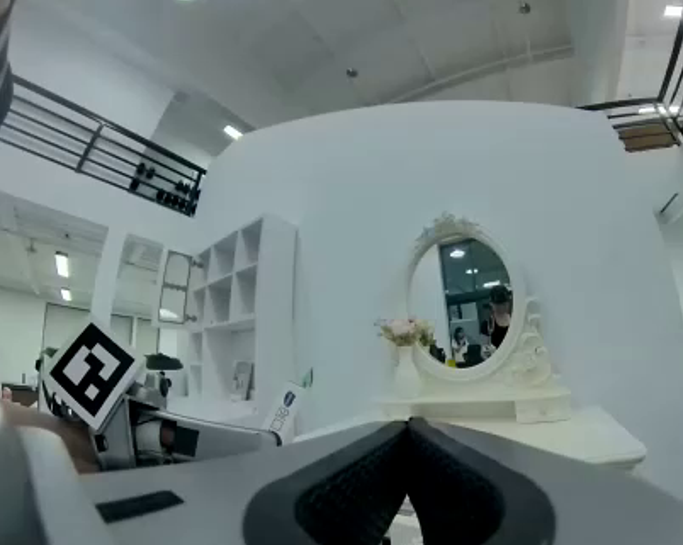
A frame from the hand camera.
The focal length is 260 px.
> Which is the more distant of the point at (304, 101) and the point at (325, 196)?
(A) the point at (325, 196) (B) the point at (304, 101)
B
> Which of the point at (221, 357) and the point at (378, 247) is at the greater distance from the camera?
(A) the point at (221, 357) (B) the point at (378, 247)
A
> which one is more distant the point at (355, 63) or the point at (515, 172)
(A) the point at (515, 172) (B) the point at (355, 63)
B
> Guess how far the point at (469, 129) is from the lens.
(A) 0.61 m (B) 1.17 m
B
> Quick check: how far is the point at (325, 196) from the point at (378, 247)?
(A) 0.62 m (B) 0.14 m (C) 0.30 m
A
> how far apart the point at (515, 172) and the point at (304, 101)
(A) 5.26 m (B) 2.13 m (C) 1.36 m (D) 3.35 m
A
